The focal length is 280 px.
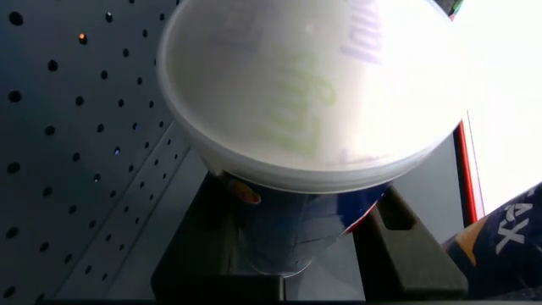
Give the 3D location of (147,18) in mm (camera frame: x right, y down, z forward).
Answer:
(-102, -117, 225)

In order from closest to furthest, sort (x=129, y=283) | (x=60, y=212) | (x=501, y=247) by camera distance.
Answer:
(x=501, y=247), (x=60, y=212), (x=129, y=283)

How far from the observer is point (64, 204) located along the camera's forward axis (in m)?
0.187

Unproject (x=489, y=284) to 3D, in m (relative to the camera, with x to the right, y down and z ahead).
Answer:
(0.108, 0.061, 0.136)

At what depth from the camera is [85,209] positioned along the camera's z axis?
204 millimetres

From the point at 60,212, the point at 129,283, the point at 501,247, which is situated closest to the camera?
the point at 501,247

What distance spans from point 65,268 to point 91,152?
0.278 ft

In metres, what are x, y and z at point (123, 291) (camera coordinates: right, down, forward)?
(-0.126, 0.112, 0.233)

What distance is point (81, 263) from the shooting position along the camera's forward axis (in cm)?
20.8

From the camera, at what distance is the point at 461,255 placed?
0.531 feet

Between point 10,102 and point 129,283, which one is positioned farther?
point 129,283

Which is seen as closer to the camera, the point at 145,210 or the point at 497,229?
the point at 497,229

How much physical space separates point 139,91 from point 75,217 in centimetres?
10.9

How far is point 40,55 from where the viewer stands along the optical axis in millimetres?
156

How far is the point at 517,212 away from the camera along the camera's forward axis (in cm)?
14.0

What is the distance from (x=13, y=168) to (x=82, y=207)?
0.056 meters

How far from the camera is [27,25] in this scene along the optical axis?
148 millimetres

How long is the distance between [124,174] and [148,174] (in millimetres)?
29

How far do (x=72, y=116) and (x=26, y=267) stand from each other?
0.098m

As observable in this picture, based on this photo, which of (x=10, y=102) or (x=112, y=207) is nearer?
(x=10, y=102)

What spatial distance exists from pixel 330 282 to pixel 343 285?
1.0 cm

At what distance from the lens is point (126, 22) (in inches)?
8.13

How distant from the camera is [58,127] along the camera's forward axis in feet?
0.574
